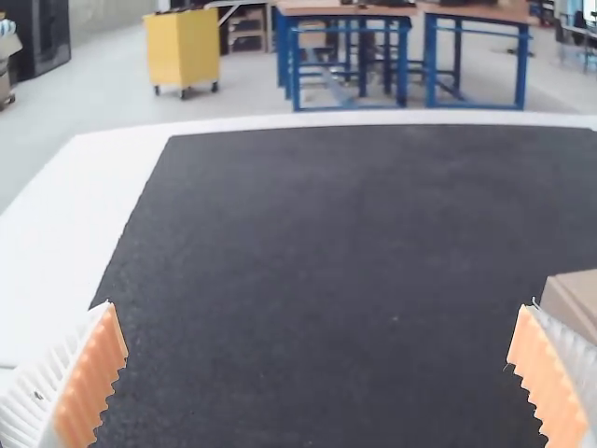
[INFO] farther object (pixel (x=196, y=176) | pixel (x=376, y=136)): pixel (x=376, y=136)
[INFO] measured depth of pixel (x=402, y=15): 114.9 inches
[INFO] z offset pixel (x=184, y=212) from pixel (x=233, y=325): 8.1 inches
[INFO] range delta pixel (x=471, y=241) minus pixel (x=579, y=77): -207.0 inches
